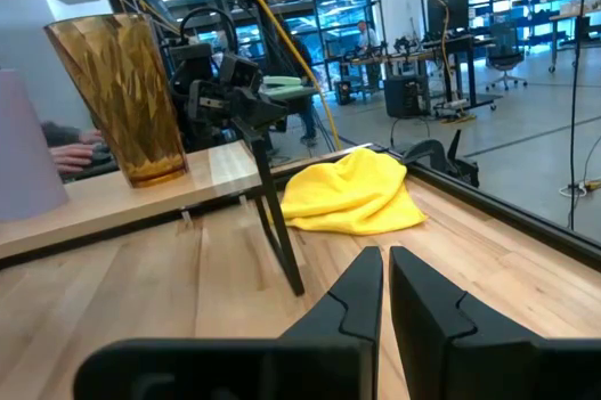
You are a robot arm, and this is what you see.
If this photo is mirrored horizontally, which side of the lavender cup seen at column 21, row 144 will the amber cup seen at column 121, row 98 be on, right or left? Return JSON.
=> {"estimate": "left"}
In a mirrored copy of this image, which would be further left, the amber cup seen at column 121, row 98 or the lavender cup seen at column 21, row 144? Return JSON.
=> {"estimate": "the amber cup"}
